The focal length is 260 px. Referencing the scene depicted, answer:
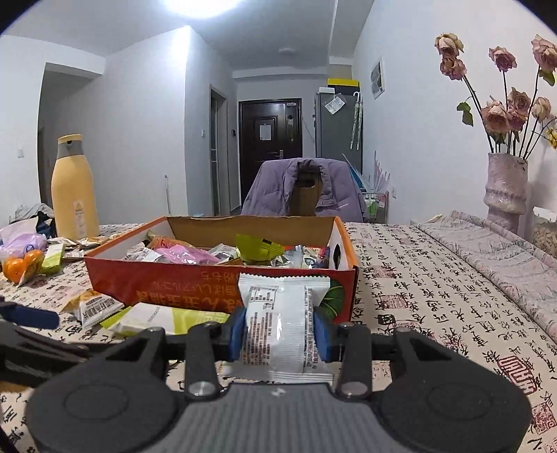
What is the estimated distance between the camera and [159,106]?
2.38m

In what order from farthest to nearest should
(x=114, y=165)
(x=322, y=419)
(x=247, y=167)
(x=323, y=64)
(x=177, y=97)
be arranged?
(x=247, y=167) > (x=323, y=64) > (x=114, y=165) > (x=177, y=97) > (x=322, y=419)

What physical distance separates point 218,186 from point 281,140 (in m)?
1.59

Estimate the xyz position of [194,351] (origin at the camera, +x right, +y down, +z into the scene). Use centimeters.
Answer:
(-2.7, 3.1, 7.4)

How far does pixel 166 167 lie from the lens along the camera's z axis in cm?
262.2

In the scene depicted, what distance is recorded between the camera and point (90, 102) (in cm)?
235.7

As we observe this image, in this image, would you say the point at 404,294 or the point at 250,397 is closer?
the point at 250,397

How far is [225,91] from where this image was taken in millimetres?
3616

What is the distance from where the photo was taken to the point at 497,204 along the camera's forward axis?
47.4 cm

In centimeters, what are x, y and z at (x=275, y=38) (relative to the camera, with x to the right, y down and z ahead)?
(-5.8, -290.9, 265.4)

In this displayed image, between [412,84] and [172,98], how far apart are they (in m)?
2.42

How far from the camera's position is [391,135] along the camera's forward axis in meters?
1.75

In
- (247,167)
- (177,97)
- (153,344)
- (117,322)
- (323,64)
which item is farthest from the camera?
(247,167)

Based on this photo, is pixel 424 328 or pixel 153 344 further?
pixel 424 328

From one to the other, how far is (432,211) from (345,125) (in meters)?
2.02

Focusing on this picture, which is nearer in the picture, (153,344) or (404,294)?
(153,344)

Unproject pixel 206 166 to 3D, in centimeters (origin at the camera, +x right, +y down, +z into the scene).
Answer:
(-97.3, -113.8, 326.0)

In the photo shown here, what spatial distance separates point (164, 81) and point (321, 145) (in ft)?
6.66

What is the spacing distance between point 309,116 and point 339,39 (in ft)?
6.35

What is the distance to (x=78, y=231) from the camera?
54.6 cm

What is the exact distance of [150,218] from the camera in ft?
9.29

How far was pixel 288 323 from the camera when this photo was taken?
5.04 inches

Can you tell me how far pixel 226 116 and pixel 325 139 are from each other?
195.3 cm
